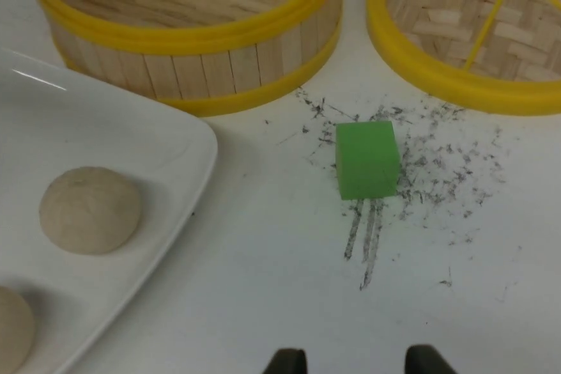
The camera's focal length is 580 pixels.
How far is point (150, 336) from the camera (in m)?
0.310
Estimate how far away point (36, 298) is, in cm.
31.6
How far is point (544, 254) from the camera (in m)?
0.342
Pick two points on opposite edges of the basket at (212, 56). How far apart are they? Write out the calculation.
Physical size ≈ 18.8 cm
Opposite edges: (62, 58), (328, 58)
Size in pixels = 328 - 62 = 266 px
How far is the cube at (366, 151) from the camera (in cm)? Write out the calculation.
Physical size ≈ 4.7 cm
Opposite edges: (365, 122), (370, 198)
Size in pixels = sqrt((370 - 365)^2 + (198 - 122)^2) = 76 px
Distance = focal length * physical size / size in pixels = 580 * 4.7 / 76 = 35.9 cm
